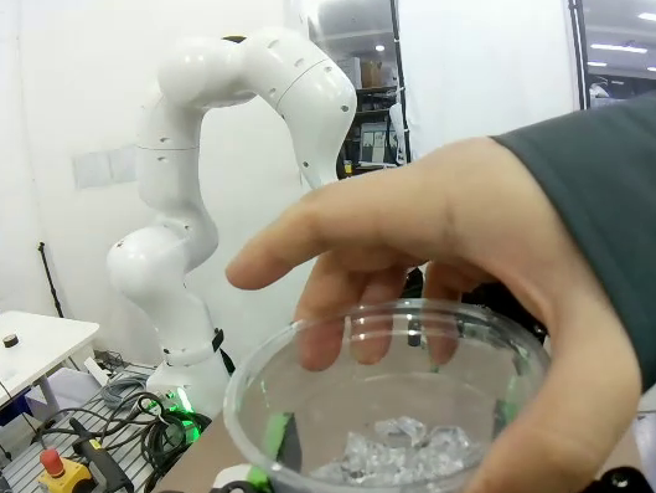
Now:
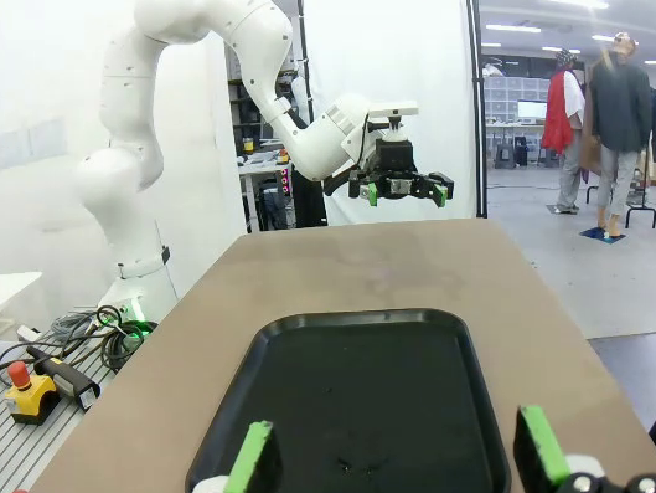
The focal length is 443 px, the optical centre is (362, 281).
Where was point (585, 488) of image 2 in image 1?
on the gripper
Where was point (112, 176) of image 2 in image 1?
[148, 265]
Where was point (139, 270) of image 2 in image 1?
[186, 358]
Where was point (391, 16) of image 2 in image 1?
[491, 43]
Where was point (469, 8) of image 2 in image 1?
[575, 31]
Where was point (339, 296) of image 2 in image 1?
hidden
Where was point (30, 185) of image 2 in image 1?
[110, 208]
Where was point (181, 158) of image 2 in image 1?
[263, 195]
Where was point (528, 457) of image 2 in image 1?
on the gripper
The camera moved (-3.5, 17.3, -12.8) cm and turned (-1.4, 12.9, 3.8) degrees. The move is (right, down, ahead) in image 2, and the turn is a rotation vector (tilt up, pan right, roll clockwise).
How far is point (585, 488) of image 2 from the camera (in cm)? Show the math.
In image 1: it moves with the camera, so can't triangulate
Estimated depth ≈ 8.6 cm
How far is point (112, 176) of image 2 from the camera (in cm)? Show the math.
In image 1: (148, 265)
Lens distortion: too large to triangulate
Estimated depth ≈ 69.0 cm
